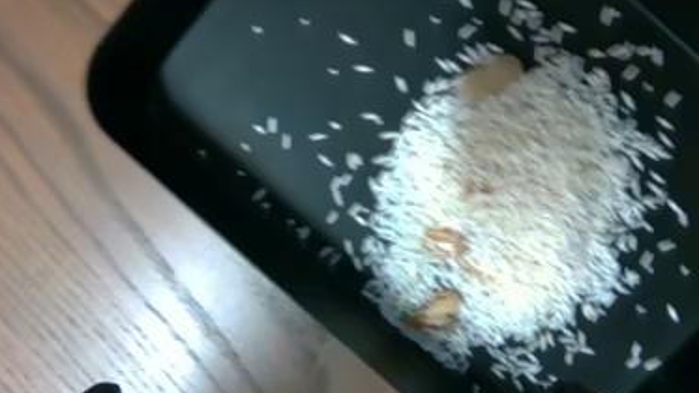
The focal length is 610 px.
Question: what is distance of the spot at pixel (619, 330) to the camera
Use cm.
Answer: About 26.5cm from the camera.

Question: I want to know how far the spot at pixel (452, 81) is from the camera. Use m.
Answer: Maybe 0.256m.

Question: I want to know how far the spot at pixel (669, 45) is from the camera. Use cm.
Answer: 25.0cm.

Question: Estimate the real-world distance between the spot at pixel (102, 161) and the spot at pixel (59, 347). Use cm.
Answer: Somewhere around 9.3cm.

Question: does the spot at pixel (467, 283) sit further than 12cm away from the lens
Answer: Yes

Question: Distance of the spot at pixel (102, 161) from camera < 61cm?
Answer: Yes

